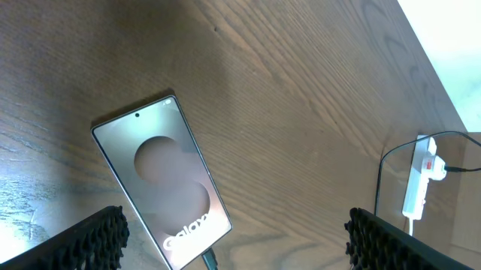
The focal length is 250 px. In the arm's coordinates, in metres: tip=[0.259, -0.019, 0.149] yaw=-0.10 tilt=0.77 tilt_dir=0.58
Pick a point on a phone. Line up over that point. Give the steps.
Phone: pixel (146, 141)
Spot straight below the gripper: (137, 171)
Offset right in the image ≈ 0.007 m
Offset up in the image ≈ 0.027 m
Image right, in the arm's axes = (cos(yaw), sin(yaw)) = (cos(-0.10), sin(-0.10)) = (0.995, -0.100)
Image up, in the arm's axes = (-sin(yaw), cos(yaw)) = (0.100, 0.995)
Move = offset right · image right + offset up · image up = 0.007 · (0.995, -0.100) + 0.027 · (0.100, 0.995) = (0.010, 0.026) m
Target = tip + move = (0.259, -0.019) + (0.010, 0.026) = (0.269, 0.007) m
Distance to move = √(0.010² + 0.026²) = 0.028 m
Lined up to begin with (within 0.02 m)? 0.028 ≥ 0.02, so no
